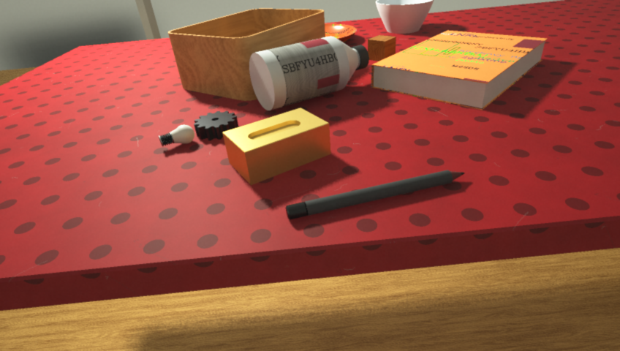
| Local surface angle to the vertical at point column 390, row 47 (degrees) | 0 |
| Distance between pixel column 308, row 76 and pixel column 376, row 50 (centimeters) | 21 |
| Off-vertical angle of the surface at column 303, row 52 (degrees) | 58 |
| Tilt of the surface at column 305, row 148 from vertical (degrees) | 0 |
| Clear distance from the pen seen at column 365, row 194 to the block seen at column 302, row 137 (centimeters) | 5 |
